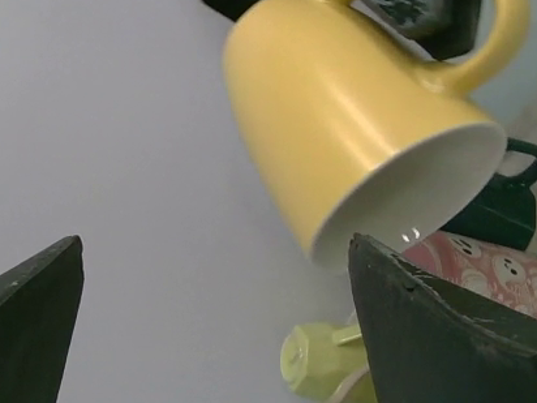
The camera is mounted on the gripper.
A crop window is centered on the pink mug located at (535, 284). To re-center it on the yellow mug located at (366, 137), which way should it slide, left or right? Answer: left
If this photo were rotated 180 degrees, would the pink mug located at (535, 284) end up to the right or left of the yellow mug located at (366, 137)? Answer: left
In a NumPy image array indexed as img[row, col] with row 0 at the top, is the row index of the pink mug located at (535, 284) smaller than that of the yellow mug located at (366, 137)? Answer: no
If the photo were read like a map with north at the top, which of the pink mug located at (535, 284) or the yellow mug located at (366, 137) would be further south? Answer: the pink mug
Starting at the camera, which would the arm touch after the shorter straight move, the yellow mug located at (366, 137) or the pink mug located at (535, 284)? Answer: the yellow mug
